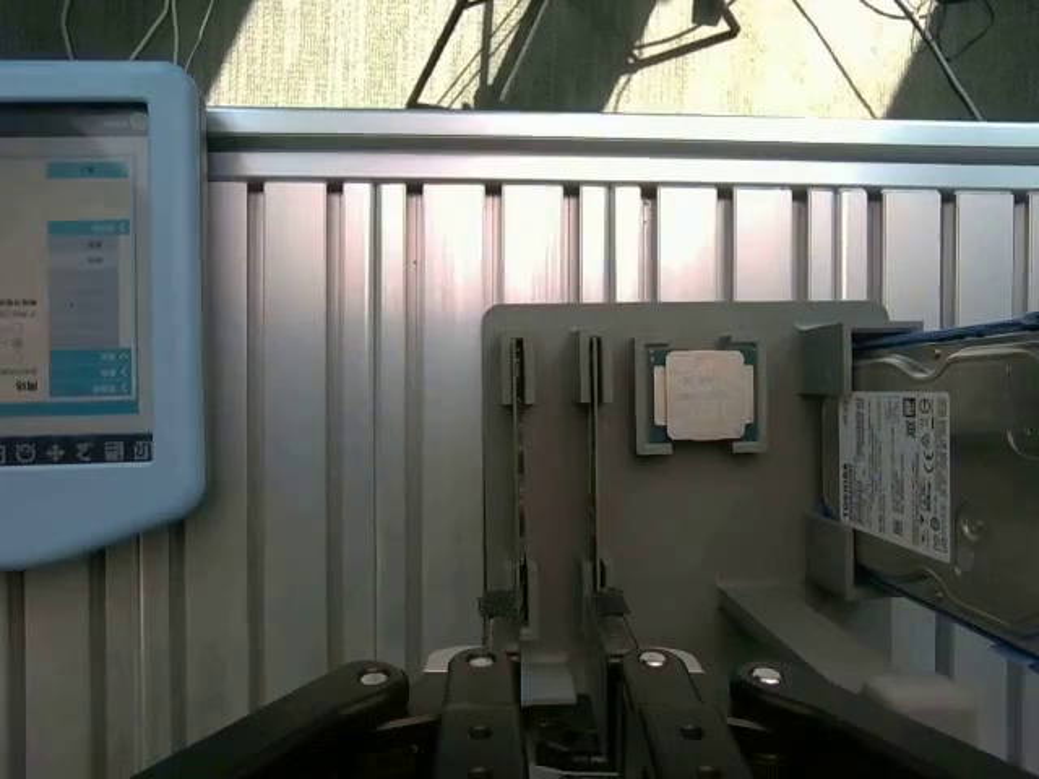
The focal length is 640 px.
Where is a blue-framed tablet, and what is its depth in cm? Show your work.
Location: (103, 138)
Edges: (102, 64), (102, 544)
Size in pixels = 544 - 64 = 480 px
Physical size ≈ 21.5 cm
Depth = focal length · physical size / size in pixels = 640 · 21.5 / 480 = 28.7 cm
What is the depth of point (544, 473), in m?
0.32
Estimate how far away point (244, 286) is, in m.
0.32
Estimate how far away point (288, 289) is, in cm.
31.9
